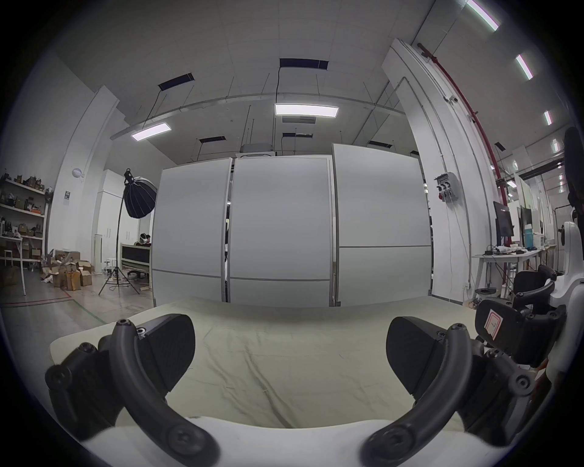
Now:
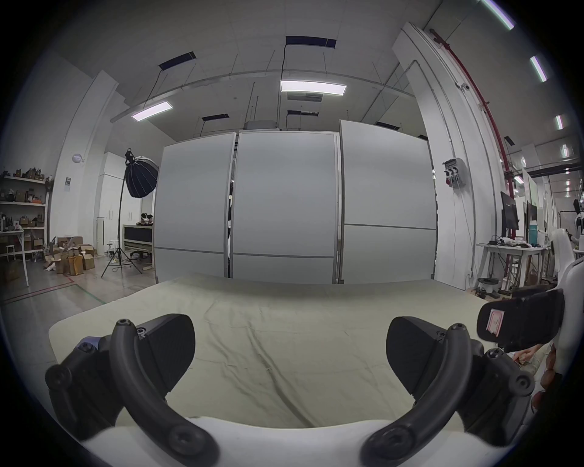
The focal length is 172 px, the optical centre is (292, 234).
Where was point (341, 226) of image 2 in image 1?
[336, 248]
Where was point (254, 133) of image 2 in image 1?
[250, 159]
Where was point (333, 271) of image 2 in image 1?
[330, 293]
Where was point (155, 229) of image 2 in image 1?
[153, 250]
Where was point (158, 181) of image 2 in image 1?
[157, 202]
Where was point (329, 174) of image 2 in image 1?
[323, 198]
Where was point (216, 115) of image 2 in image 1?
[213, 137]
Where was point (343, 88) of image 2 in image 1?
[336, 109]
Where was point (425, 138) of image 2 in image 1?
[416, 153]
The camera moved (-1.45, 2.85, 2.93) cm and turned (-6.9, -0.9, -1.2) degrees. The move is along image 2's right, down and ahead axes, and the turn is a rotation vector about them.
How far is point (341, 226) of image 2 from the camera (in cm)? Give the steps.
In image 1: (336, 248)
Lens distortion: small
Corrected for the turn = (336, 248) rotated by (6.9, 0.9, 1.2) degrees = (339, 228)
Shift in x = 339 - 341 = -2 px, too small to triangulate
Estimated depth ≈ 154.6 cm
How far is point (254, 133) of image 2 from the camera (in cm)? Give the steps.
In image 1: (250, 159)
Lens distortion: too large to triangulate
Estimated depth ≈ 153.5 cm
